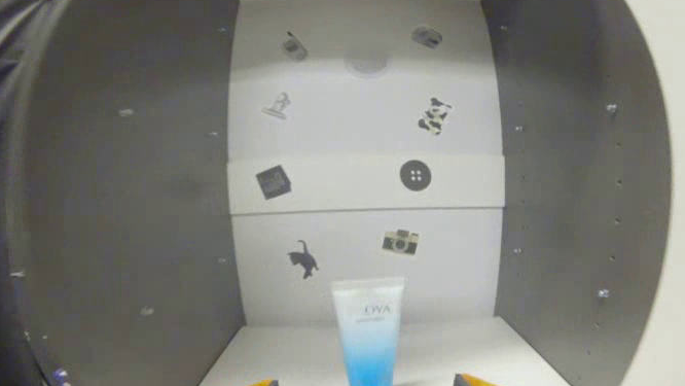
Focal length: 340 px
Of the tube at (x=368, y=347) and the cabinet at (x=360, y=127), the more distant from the viewpoint is the cabinet.
The depth of the surface at (x=412, y=175) exceeds that of the surface at (x=114, y=290) by 8.9 in.
The surface at (x=367, y=350) is at a depth of 8.1 in.
From the camera, the surface at (x=308, y=88) is more distant than the surface at (x=543, y=275) by 5.0 in.
Seen from the camera, of the surface at (x=185, y=48) and the surface at (x=388, y=13) the further one is the surface at (x=388, y=13).
